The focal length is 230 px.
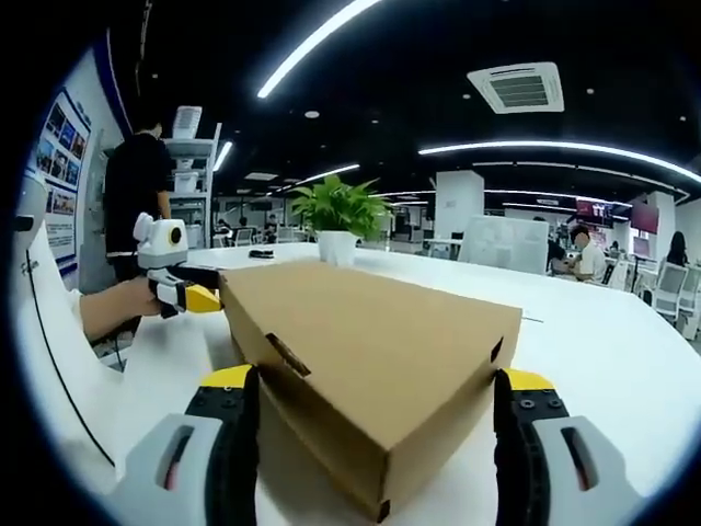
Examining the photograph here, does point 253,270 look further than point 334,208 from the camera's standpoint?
No

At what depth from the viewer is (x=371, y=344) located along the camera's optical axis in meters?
0.10

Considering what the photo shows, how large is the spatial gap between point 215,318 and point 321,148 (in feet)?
15.24

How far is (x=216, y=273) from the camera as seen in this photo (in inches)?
11.05

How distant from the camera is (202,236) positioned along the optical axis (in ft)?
6.37

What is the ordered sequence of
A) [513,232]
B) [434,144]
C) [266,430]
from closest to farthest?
1. [266,430]
2. [513,232]
3. [434,144]

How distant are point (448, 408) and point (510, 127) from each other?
12.444 feet

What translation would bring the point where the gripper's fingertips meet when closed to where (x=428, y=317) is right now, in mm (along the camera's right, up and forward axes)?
(26, 25, 8)

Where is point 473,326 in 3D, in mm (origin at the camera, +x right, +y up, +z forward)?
(62, -34, 122)

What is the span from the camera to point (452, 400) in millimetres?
71

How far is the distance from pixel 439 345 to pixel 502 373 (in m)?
0.04

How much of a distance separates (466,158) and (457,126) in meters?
1.51

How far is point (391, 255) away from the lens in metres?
1.22

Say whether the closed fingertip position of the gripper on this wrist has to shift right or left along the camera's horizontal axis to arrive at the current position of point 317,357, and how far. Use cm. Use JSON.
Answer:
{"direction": "left", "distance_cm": 3.3}

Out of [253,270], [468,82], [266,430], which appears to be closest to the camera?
[266,430]

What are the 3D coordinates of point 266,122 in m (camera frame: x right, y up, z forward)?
(-1.638, 2.364, 2.904)

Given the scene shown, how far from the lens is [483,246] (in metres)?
1.05

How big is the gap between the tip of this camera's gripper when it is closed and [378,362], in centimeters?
4.0

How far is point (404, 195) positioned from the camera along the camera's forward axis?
17.421ft

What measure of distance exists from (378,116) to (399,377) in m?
3.66

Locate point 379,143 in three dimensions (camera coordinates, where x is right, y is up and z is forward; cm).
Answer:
(22.0, 236.7, 389.0)

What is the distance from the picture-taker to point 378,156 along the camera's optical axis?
454.1 cm

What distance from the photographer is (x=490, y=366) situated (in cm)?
9.5

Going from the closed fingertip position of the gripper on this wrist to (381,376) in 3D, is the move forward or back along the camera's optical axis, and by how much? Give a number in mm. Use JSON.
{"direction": "back", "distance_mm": 46}

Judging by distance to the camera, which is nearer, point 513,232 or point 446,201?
point 513,232

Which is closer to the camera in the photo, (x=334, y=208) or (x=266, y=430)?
(x=266, y=430)

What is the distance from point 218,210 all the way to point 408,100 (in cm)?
509.2
